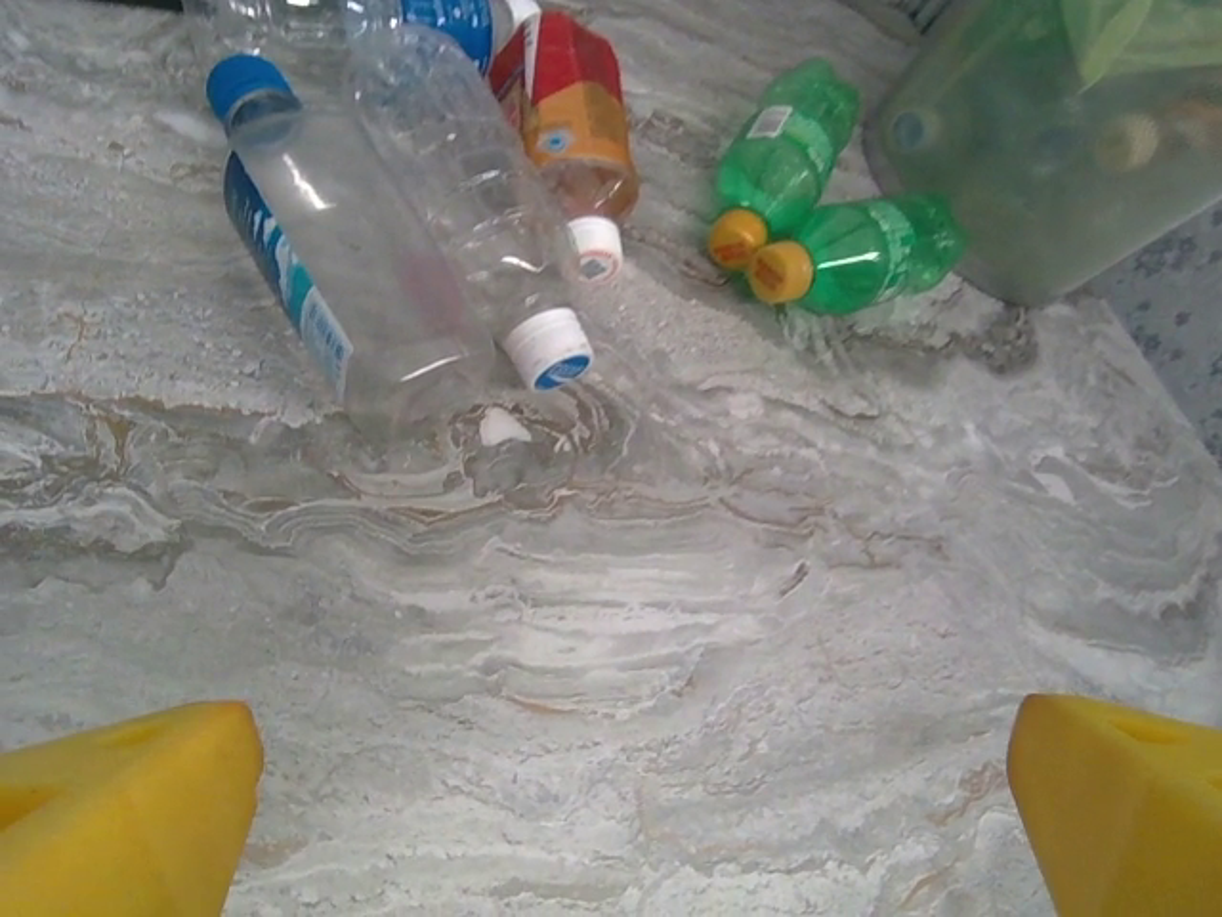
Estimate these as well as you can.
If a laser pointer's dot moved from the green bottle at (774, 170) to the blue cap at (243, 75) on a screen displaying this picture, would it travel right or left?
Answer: Left
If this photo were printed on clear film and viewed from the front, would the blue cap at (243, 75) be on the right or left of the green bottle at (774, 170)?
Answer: Left
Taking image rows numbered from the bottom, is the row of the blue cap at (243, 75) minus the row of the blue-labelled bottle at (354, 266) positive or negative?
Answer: Positive
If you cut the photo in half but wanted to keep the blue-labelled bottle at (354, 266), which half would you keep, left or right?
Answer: Left
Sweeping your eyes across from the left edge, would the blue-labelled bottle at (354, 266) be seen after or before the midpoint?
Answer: Before
